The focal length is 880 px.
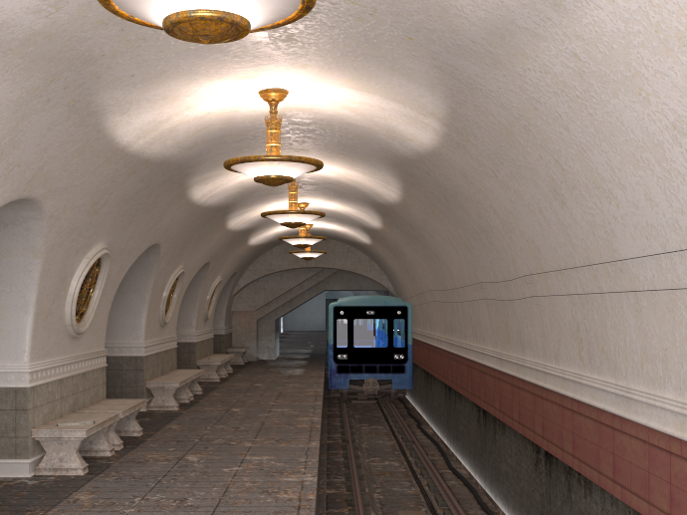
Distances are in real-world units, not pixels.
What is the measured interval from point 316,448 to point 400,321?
11.5 metres

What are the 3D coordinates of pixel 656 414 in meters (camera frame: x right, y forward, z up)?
(2.20, 6.28, -1.11)

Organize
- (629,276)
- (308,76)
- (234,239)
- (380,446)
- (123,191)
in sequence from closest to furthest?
(629,276) → (308,76) → (123,191) → (380,446) → (234,239)

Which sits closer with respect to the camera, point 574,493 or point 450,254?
point 574,493

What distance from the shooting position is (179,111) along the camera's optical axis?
8.92 meters

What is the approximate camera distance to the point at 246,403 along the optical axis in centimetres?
1653

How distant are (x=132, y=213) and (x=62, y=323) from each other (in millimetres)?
1806

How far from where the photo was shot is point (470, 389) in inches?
572

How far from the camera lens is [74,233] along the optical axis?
9.81 metres

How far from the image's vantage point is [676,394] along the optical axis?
5942mm

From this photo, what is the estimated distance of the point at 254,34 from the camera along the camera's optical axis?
708 cm

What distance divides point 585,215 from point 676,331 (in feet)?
4.45

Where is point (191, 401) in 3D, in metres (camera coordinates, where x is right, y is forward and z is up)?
(-2.94, 16.86, -2.79)

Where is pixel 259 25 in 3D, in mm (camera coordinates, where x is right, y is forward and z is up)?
(-395, 4167, 1083)

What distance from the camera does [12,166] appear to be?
7246 millimetres

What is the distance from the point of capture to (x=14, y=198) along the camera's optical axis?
25.3 feet

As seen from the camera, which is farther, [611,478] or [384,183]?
[384,183]

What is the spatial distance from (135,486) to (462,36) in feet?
18.4

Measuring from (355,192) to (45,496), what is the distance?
340 inches

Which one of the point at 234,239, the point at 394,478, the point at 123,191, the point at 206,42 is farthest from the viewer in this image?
the point at 234,239

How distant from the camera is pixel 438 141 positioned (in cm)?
906

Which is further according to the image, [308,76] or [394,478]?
[394,478]

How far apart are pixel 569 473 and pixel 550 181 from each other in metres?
3.33
